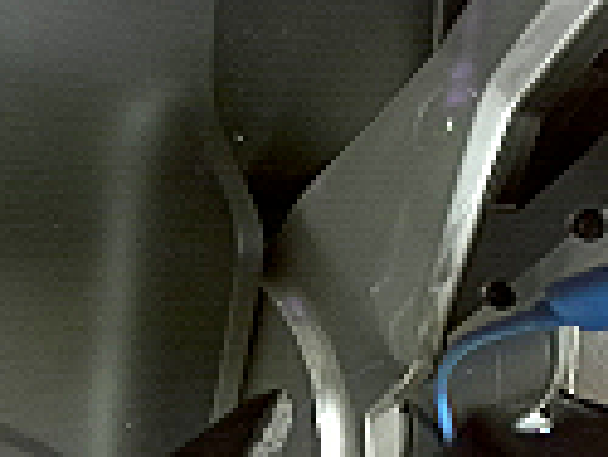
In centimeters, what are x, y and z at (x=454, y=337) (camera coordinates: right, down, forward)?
(4.6, 3.3, 12.9)

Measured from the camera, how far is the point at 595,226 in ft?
0.372

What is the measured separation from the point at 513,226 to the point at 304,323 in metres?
0.075

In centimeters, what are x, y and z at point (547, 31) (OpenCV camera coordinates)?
(6.6, -5.3, 11.5)

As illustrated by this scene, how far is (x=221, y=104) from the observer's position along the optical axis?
0.700 ft

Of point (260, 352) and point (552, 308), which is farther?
point (260, 352)

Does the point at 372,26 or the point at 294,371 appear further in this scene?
the point at 372,26

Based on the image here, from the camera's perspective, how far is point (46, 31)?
0.461 ft

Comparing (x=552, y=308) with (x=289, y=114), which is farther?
(x=289, y=114)

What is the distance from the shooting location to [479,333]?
4.47 inches

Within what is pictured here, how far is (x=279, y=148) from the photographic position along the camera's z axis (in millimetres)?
238

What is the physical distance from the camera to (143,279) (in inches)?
6.57

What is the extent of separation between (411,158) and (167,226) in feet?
0.295

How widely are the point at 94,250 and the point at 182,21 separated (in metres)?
0.090

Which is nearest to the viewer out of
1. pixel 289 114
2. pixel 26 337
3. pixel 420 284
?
pixel 420 284

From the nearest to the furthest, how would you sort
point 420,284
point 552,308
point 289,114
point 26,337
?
point 552,308, point 420,284, point 26,337, point 289,114

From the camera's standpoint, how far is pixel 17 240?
0.148 m

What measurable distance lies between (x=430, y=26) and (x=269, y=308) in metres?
0.234

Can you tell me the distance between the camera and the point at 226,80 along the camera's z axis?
0.214 metres

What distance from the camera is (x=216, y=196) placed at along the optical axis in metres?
0.156

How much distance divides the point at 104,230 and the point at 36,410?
70mm

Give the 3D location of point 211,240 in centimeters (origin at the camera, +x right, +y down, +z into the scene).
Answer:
(-3.2, 0.4, 15.7)
